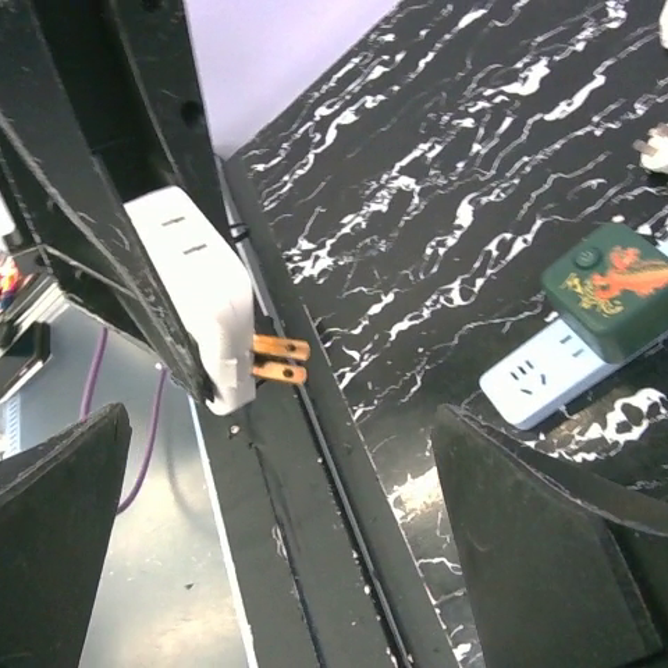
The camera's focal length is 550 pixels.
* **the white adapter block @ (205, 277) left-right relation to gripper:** left
